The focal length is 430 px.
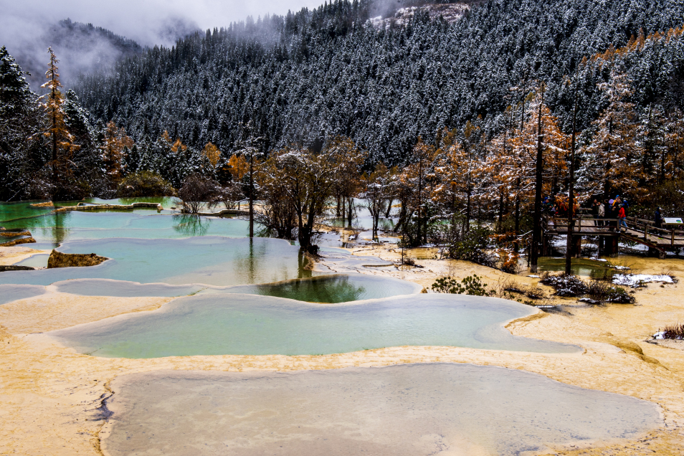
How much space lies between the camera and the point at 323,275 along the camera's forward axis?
19875 millimetres

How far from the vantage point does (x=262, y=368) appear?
9060 millimetres

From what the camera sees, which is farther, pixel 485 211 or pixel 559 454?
pixel 485 211

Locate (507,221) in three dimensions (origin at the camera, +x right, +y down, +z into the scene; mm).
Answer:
(11196, -417, 29027)

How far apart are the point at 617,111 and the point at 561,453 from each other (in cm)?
3201

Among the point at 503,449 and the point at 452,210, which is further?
the point at 452,210

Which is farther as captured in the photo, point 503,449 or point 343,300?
point 343,300

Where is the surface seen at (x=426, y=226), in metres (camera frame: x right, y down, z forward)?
(6.57, -0.15, 33.53)

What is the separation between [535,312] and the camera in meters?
13.9

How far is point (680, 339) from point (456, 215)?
2047 centimetres

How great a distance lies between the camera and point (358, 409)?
7255 mm

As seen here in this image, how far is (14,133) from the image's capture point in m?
47.9

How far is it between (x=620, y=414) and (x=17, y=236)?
32.0 m

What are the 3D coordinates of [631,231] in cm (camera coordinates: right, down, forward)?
(1797, 24, 2673)

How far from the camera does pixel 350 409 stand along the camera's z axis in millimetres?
7256

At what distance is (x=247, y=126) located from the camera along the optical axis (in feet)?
120

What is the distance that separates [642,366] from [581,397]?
2696 millimetres

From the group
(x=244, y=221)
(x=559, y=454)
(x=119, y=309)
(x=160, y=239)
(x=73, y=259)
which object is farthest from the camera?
(x=244, y=221)

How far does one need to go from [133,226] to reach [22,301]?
24263mm

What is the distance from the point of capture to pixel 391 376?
28.7ft

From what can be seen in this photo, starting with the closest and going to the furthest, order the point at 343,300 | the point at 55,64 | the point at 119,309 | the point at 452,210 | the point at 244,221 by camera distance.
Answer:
the point at 119,309
the point at 343,300
the point at 452,210
the point at 244,221
the point at 55,64

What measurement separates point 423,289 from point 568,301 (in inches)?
215

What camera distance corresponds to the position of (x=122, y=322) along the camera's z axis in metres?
12.1
